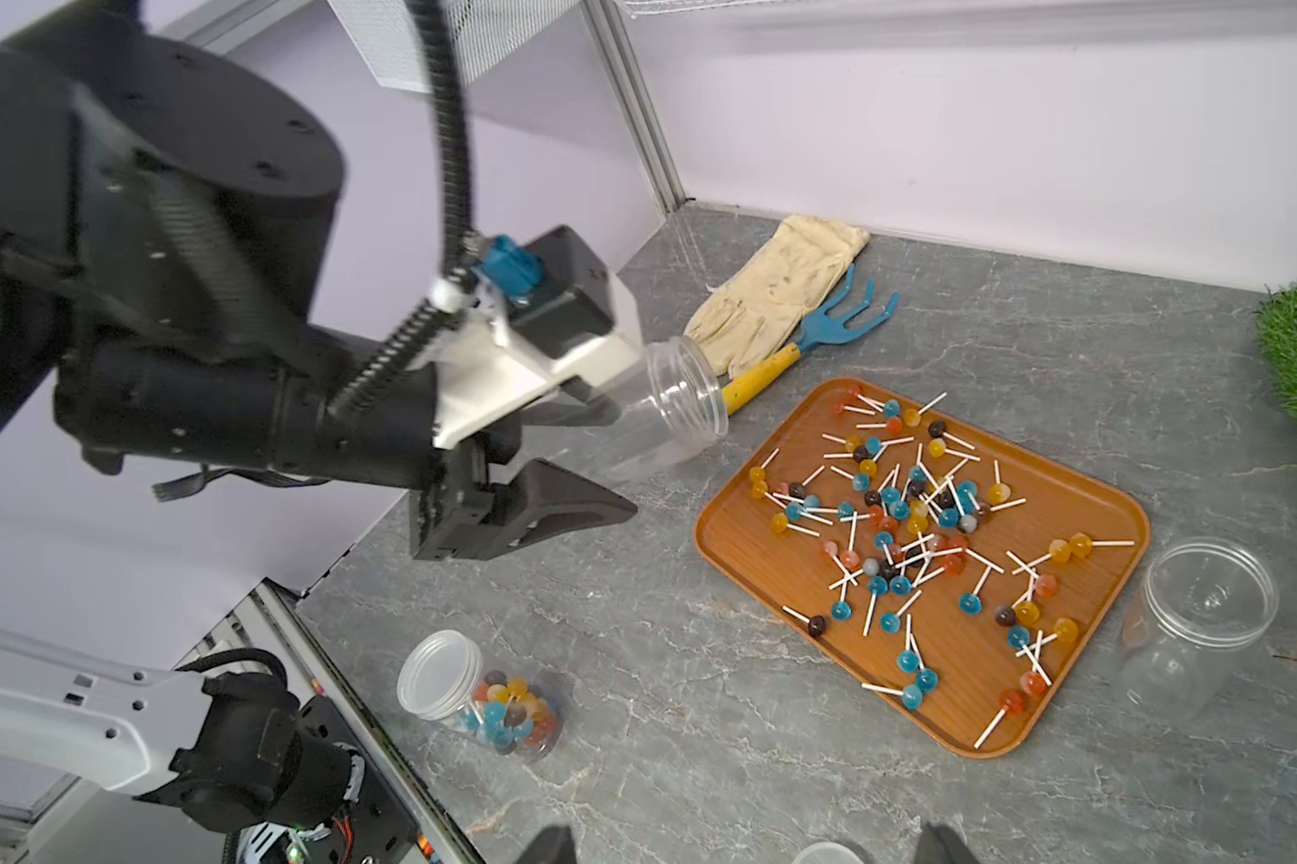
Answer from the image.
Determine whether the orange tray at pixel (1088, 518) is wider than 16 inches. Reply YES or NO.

NO

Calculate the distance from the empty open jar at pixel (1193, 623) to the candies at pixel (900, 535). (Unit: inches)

8.7 inches

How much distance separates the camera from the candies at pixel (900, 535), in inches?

19.4 inches

